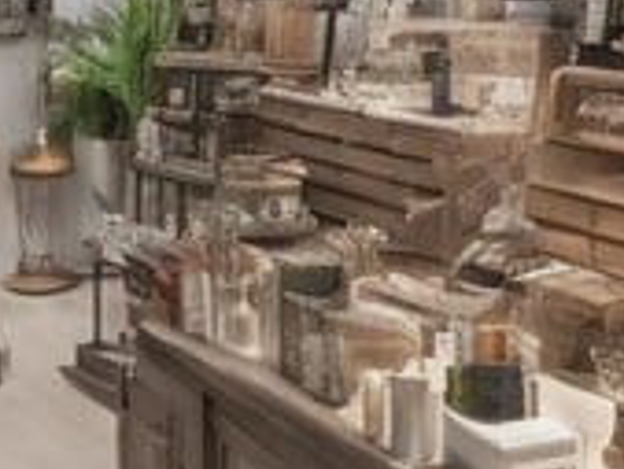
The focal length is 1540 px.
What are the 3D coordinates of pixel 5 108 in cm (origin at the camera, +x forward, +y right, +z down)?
(887, -180, -74)

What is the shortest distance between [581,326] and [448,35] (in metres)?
2.33

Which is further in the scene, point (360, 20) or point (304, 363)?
point (360, 20)

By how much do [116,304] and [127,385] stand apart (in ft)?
16.1

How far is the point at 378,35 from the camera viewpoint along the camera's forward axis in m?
5.08

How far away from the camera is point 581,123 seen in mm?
2664

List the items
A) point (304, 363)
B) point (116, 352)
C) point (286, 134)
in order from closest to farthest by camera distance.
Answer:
point (304, 363) < point (286, 134) < point (116, 352)

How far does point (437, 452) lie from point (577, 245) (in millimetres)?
715

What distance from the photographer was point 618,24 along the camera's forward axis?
2740 mm

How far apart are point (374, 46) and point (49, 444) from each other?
198 cm

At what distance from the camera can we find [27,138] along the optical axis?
8.99 meters

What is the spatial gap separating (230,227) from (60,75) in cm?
602

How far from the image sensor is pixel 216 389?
8.31ft

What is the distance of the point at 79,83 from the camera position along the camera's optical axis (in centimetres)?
835

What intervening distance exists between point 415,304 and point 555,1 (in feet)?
10.7

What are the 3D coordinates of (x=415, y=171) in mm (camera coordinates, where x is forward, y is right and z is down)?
(3770, 247, -153)

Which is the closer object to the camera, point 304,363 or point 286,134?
point 304,363

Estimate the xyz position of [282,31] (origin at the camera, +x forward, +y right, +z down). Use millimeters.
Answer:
(6119, -120, -810)

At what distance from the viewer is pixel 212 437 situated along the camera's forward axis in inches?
102

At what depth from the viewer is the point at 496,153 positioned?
361 centimetres

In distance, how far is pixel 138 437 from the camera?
292 centimetres

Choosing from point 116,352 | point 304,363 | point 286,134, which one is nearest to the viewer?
point 304,363
